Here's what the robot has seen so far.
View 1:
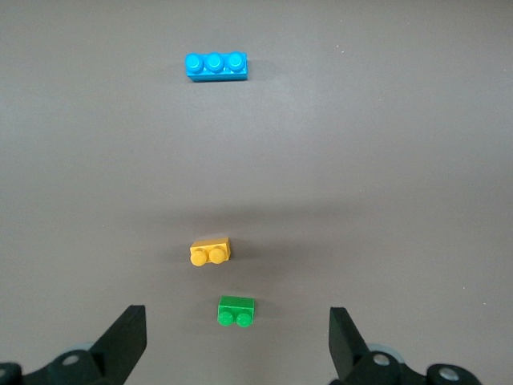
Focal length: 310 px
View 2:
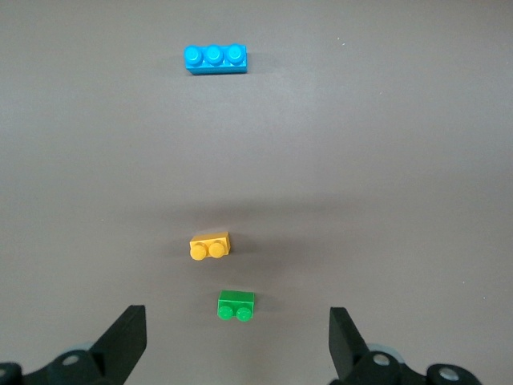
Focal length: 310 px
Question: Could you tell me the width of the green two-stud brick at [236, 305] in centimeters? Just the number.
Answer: 4.4

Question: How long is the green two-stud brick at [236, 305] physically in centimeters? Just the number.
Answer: 6.3

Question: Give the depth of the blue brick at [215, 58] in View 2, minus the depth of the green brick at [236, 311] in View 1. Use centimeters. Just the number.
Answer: -8.4

